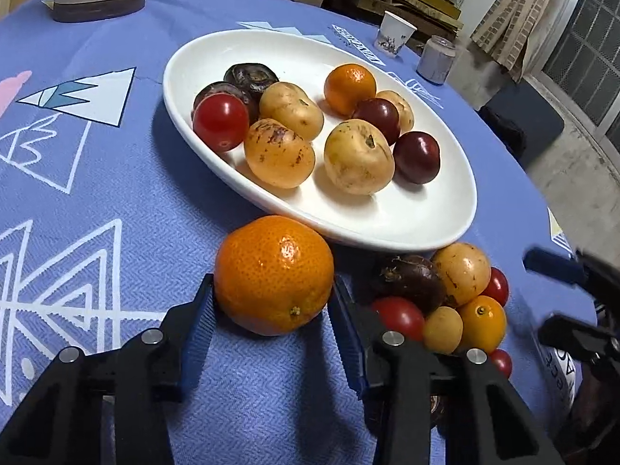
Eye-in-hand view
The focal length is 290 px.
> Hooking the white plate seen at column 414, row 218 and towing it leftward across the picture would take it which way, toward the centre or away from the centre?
toward the centre
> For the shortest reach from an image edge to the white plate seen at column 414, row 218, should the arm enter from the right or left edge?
right
